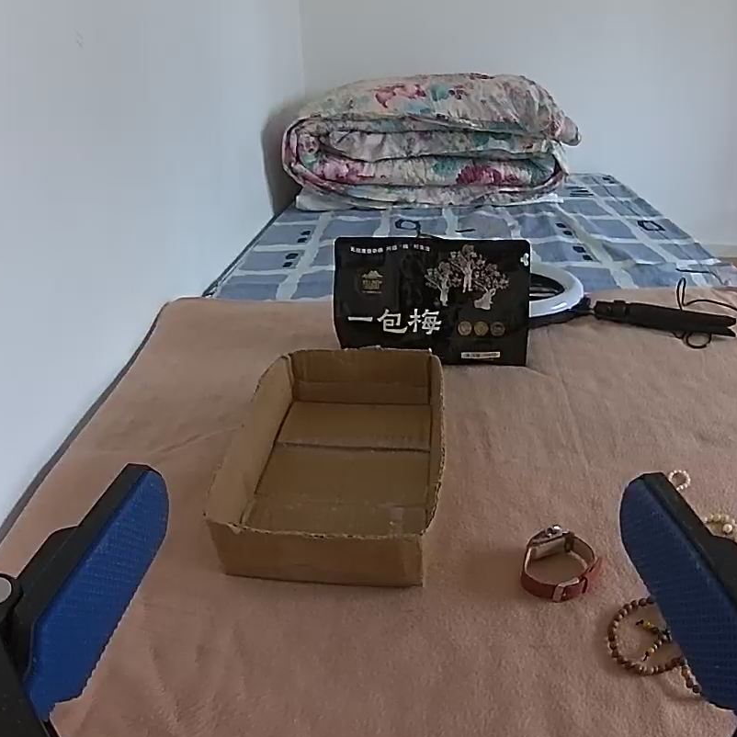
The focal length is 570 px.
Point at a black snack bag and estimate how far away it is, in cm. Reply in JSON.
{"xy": [455, 300], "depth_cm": 67.2}
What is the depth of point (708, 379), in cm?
61.1
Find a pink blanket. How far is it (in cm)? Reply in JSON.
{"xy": [459, 719], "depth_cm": 28.5}
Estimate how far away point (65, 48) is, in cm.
53.5
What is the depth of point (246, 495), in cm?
46.5
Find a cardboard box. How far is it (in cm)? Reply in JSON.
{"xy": [327, 482], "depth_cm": 49.7}
